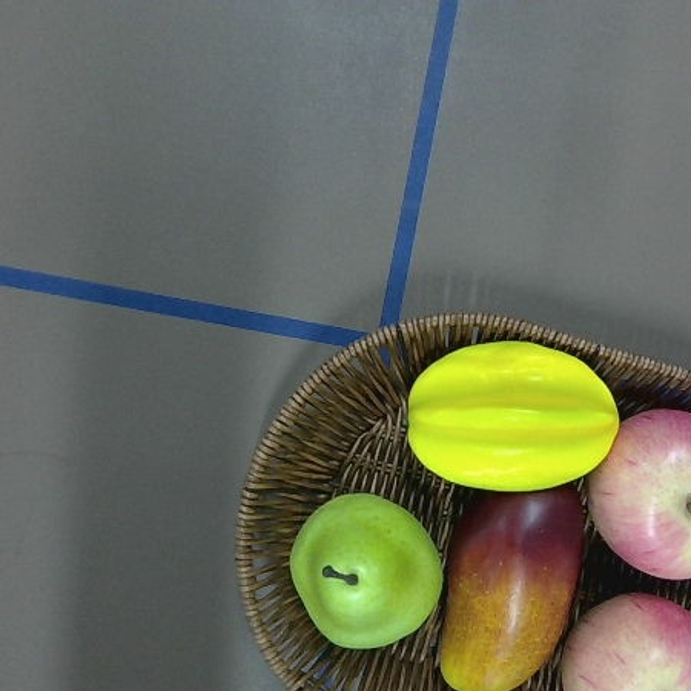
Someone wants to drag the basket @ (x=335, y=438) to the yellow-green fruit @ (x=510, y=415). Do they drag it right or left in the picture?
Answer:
Right
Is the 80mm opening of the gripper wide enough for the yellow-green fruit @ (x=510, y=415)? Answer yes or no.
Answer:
No
